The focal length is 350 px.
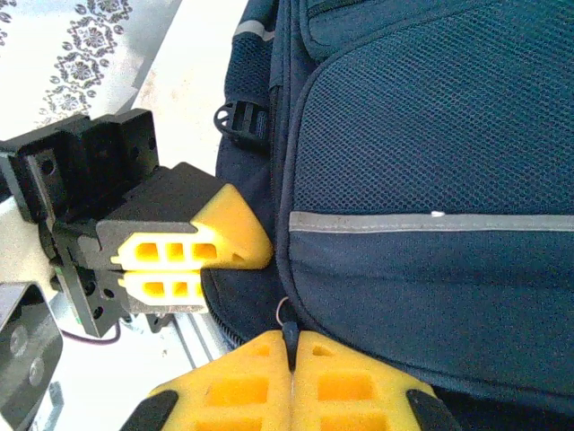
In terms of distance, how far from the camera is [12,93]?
0.541 metres

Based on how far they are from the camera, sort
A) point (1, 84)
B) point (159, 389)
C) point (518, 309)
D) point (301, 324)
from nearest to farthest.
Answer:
1. point (159, 389)
2. point (518, 309)
3. point (301, 324)
4. point (1, 84)

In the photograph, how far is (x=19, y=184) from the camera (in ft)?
0.438

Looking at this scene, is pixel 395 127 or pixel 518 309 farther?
pixel 395 127

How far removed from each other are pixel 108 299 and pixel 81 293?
1.3cm

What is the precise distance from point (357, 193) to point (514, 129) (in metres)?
0.059

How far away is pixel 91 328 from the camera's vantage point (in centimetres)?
17.2

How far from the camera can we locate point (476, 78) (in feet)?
0.451

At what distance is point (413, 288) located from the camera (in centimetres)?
12.0

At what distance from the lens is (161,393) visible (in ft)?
0.206

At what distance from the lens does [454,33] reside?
0.150 meters

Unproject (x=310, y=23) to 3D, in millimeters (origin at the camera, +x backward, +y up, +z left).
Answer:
(-211, 117, -14)

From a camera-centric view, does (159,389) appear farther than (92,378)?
No

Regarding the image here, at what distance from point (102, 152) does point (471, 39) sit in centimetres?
16.6

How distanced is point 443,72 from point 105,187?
15.6 cm

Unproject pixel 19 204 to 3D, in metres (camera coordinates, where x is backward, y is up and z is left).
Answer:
(-0.138, 0.006, 0.106)

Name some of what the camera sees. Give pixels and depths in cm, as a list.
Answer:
- bag (430, 135): 13.6 cm

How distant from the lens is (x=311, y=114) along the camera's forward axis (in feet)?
0.553
